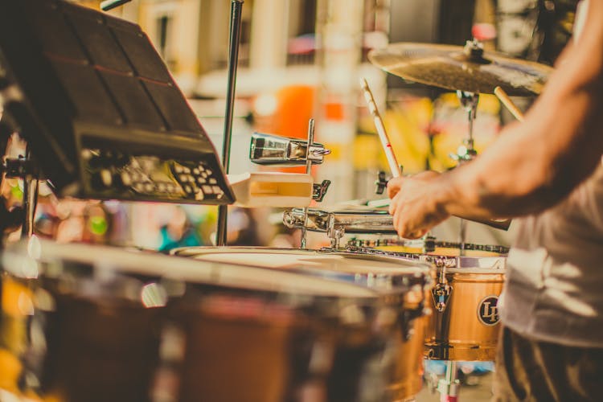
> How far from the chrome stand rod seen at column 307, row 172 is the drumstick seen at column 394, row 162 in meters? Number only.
0.22
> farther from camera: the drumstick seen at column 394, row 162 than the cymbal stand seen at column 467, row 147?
nope
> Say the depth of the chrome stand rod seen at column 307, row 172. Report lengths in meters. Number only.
1.68
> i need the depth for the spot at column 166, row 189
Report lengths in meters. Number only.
1.37
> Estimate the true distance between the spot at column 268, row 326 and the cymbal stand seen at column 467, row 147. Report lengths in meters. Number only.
1.30
